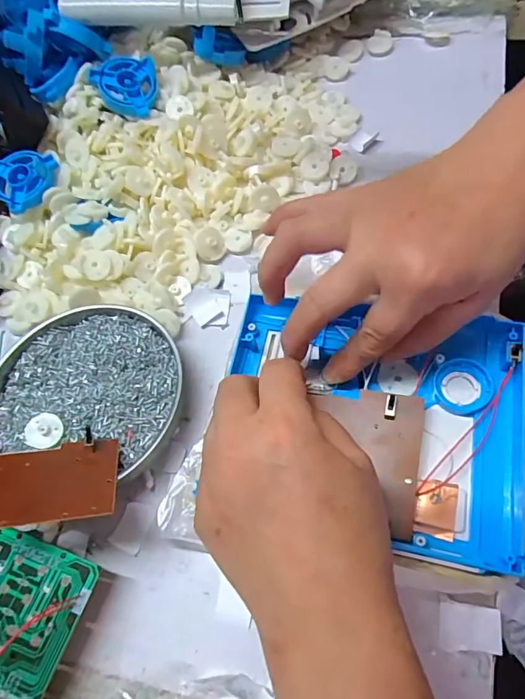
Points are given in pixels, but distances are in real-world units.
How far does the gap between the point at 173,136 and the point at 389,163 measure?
0.588 feet

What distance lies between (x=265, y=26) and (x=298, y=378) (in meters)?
0.348

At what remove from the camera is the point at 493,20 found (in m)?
0.420

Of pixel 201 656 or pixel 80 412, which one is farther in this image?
pixel 80 412

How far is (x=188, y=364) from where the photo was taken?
1.066 feet

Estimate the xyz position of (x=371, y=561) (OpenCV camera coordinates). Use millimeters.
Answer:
(42, 82, 173)

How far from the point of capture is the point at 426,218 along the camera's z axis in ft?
0.655

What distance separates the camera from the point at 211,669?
0.804ft

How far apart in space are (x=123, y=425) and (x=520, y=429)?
9.37 inches

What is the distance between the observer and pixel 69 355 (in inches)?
12.76

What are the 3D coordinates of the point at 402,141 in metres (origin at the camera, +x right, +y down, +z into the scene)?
(0.119, -0.177, 0.379)

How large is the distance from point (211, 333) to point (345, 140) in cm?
20.9

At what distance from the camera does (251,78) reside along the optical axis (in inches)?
16.30

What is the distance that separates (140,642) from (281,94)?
438mm

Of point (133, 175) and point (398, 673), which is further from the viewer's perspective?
point (133, 175)

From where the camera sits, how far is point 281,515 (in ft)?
0.586

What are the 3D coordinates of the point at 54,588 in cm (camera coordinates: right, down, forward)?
(-11.4, 13.1, 24.4)

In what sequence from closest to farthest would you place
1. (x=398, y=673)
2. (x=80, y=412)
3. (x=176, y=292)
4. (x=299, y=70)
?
1. (x=398, y=673)
2. (x=80, y=412)
3. (x=176, y=292)
4. (x=299, y=70)

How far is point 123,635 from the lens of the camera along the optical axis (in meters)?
0.257

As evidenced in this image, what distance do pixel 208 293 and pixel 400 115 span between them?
234mm

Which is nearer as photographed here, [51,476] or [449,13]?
[51,476]

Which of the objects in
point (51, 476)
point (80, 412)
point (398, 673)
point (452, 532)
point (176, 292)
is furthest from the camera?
point (176, 292)

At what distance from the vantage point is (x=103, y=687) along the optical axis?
247 millimetres
